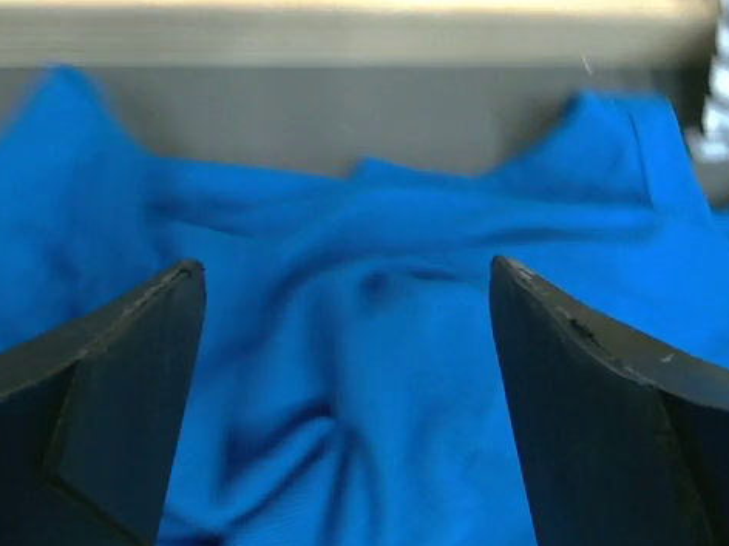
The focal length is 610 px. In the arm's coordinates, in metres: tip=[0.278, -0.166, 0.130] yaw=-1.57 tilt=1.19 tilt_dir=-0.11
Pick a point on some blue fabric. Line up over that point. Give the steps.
Blue fabric: at (348, 440)
Going straight down, the gripper lands at: (291, 307)
Error right in the picture ~ 0.024 m
Error up in the picture ~ -0.047 m
Picture right, in the arm's axes = (cos(yaw), sin(yaw)) = (cos(-1.57), sin(-1.57)) = (0.001, -1.000)
Picture up, in the arm's axes = (-sin(yaw), cos(yaw)) = (1.000, 0.001)
Move = error right * picture right + error up * picture up = 0.024 * (0.001, -1.000) + (-0.047) * (1.000, 0.001) = (-0.047, -0.024) m
Target = tip + move = (0.278, -0.166) + (-0.047, -0.024) = (0.231, -0.190) m
Length of the move = sqrt((-0.047)**2 + (-0.024)**2) = 0.053 m
Lined up already (within 0.02 m)? 0.053 >= 0.02, so no
